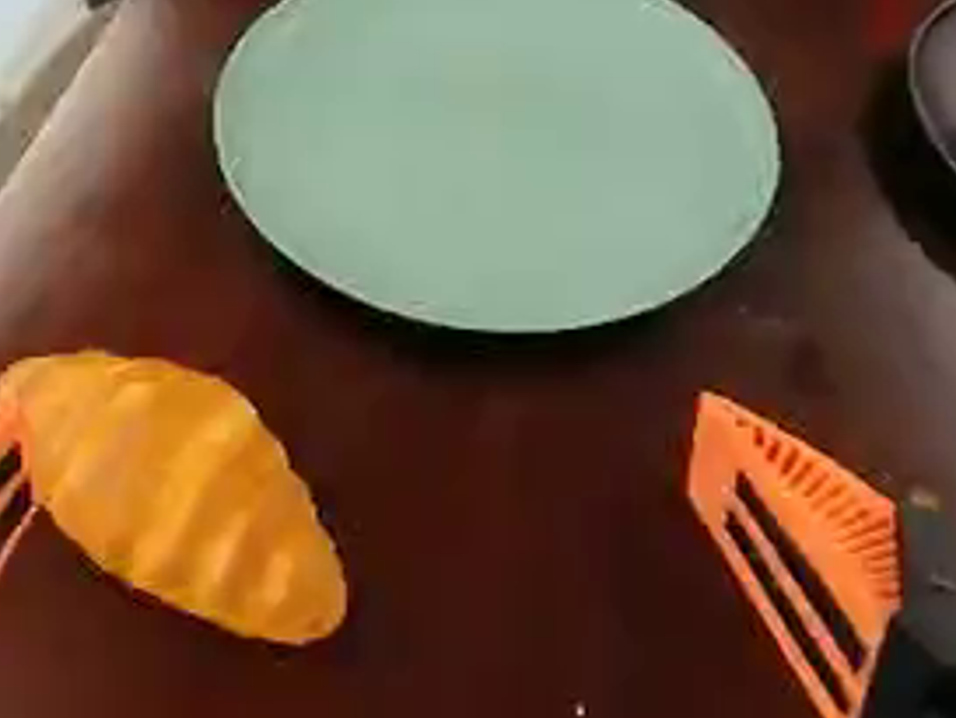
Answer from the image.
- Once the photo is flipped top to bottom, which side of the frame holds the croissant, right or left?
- Left
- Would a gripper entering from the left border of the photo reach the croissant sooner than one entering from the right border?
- Yes
